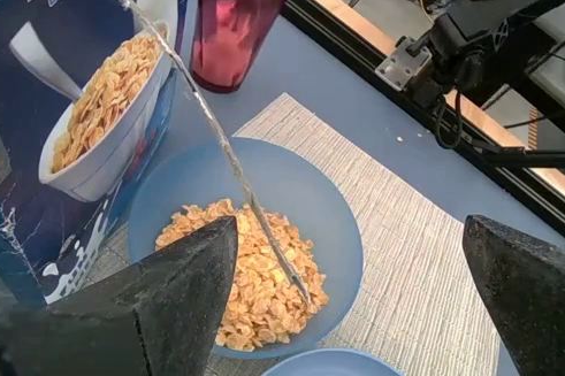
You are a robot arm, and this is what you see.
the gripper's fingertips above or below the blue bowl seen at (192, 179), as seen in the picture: below
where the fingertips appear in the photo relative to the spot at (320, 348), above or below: above
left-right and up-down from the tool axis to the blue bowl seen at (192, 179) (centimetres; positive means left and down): (+11.6, +5.6)
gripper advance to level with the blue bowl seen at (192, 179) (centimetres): 19.1
